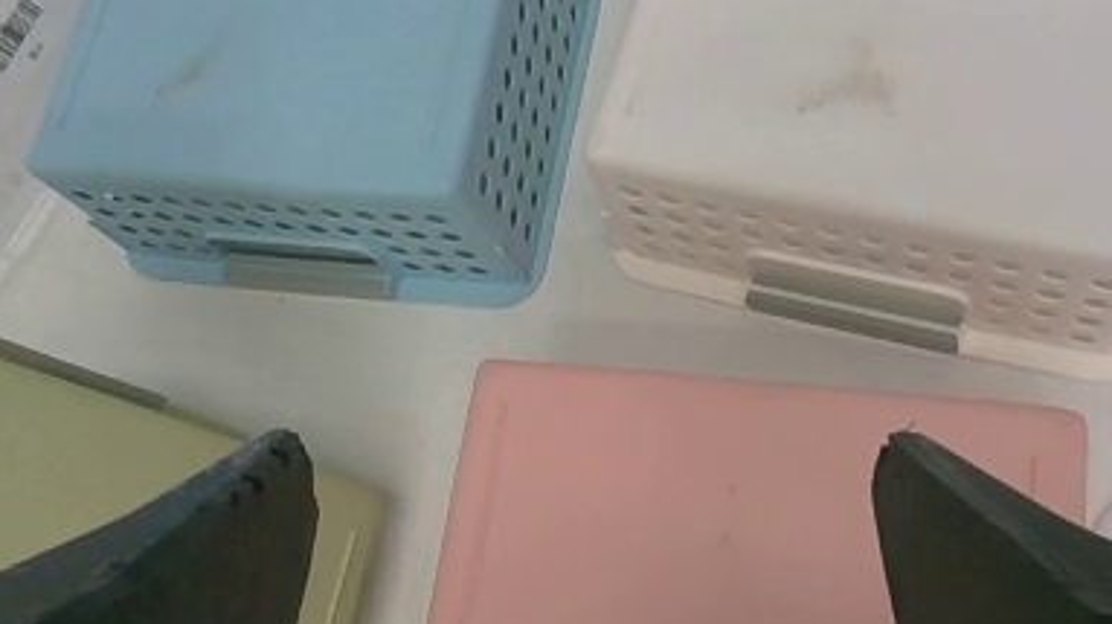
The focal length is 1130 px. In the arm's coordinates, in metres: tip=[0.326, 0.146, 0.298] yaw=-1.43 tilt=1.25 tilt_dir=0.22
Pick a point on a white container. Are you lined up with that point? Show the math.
White container: pixel (927, 18)
Where the gripper would land if lowered vertically: (766, 614)
Offset right in the picture ≈ 0.063 m
Offset up in the picture ≈ 0.191 m
Picture right, in the arm's axes = (cos(yaw), sin(yaw)) = (cos(-1.43), sin(-1.43)) = (0.140, -0.990)
Picture up, in the arm's axes = (-sin(yaw), cos(yaw)) = (0.990, 0.140)
Move = offset right × picture right + offset up × picture up = 0.063 × (0.140, -0.990) + 0.191 × (0.990, 0.140) = (0.198, -0.036) m
Target = tip + move = (0.326, 0.146) + (0.198, -0.036) = (0.524, 0.110) m
Distance to move = √(0.198² + (-0.036)²) = 0.201 m
Lined up (within 0.02 m)? 0.201 ≥ 0.02, so no
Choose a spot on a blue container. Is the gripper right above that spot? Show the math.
Blue container: pixel (320, 85)
Where the gripper would land if lowered vertically: (766, 614)
Offset right in the picture ≈ -0.159 m
Offset up in the picture ≈ 0.198 m
Picture right, in the arm's axes = (cos(yaw), sin(yaw)) = (cos(-1.43), sin(-1.43)) = (0.140, -0.990)
Picture up, in the arm's axes = (-sin(yaw), cos(yaw)) = (0.990, 0.140)
Move = offset right × picture right + offset up × picture up = -0.159 × (0.140, -0.990) + 0.198 × (0.990, 0.140) = (0.174, 0.185) m
Target = tip + move = (0.326, 0.146) + (0.174, 0.185) = (0.500, 0.331) m
Distance to move = √(0.174² + 0.185²) = 0.254 m
Lined up (within 0.02 m)? 0.254 ≥ 0.02, so no
